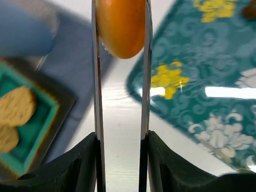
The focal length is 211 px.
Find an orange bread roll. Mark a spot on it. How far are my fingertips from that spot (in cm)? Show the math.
Where the fingertips would meet: at (123, 135), depth ≈ 14.9 cm
Orange bread roll: at (120, 19), depth ≈ 16.0 cm
Ahead = object depth - fingertip depth = 16.0 - 14.9 = 1.1 cm
Right of the fingertips ≈ -0.2 cm
Down from the fingertips ≈ -8.7 cm
Straight-line distance = sqrt(ahead^2 + right^2 + down^2) = sqrt(1.1^2 + (-0.2)^2 + (-8.7)^2) = 8.8 cm
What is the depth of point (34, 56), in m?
0.353
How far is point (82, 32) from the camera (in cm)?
32.3
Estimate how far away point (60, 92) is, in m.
0.332
